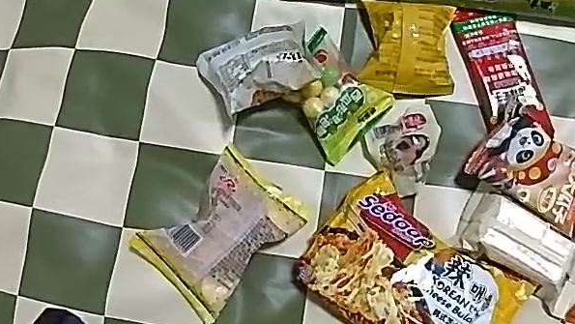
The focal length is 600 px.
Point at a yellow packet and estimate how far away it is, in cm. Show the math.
Location: (407, 60)
Opposite edges: (405, 93), (409, 2)
Size in the image = sqrt((409 - 405)**2 + (93 - 2)**2) = 91 px
True size ~ 7.7 cm
Depth = focal length * true size / size in the image = 600 * 7.7 / 91 = 50.8 cm
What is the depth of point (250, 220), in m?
0.416
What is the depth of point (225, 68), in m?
0.454
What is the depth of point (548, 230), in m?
0.432
